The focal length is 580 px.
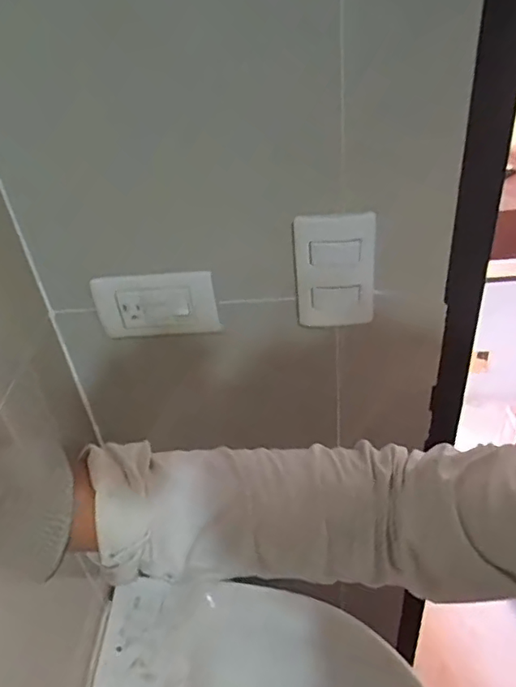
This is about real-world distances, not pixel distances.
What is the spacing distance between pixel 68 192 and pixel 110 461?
277 millimetres

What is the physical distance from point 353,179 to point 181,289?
0.211 meters

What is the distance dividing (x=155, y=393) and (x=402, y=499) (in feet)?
1.240

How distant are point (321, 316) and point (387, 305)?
6.3 cm

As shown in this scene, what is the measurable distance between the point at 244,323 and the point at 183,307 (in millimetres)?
63

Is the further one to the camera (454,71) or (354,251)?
(354,251)

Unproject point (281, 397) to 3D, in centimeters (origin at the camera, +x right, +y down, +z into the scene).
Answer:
(2.8, 6.2, 67.2)

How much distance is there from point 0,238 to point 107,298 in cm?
10.5

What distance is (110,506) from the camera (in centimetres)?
29.8

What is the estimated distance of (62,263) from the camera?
0.537 metres

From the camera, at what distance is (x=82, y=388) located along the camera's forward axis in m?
0.634

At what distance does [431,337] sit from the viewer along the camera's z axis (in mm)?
565

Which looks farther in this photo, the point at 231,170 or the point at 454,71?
the point at 231,170

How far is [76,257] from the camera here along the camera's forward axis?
21.08 inches

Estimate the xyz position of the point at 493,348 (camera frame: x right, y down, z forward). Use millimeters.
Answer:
(710, 15, 1730)

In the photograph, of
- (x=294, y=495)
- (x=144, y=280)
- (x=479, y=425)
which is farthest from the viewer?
(x=479, y=425)

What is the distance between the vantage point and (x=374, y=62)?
39.2cm

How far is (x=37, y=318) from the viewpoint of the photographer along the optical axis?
0.565 meters

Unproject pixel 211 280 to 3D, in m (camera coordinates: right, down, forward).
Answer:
(-0.043, -0.059, 0.534)

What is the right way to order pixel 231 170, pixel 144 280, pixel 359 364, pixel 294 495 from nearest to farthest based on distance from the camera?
pixel 294 495, pixel 231 170, pixel 144 280, pixel 359 364

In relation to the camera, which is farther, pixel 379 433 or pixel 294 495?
pixel 379 433

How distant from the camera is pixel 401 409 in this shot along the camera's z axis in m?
0.636

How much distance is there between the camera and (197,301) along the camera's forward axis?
1.788 feet
